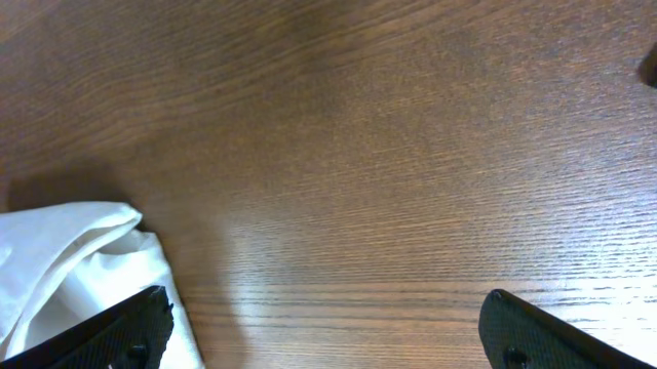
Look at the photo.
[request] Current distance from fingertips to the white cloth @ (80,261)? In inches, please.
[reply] 9.4 inches
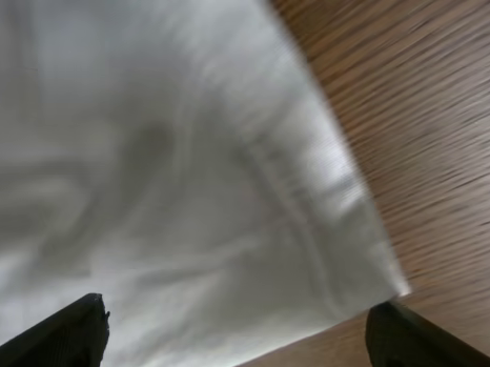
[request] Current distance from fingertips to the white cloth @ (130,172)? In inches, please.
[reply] 2.0 inches
